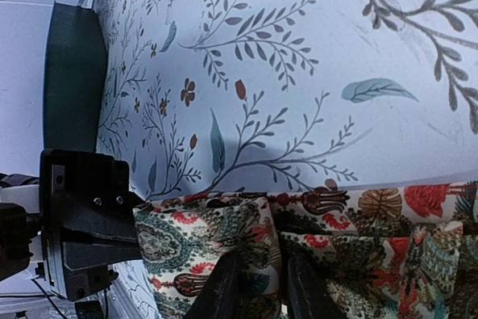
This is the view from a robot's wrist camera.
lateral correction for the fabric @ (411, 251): right
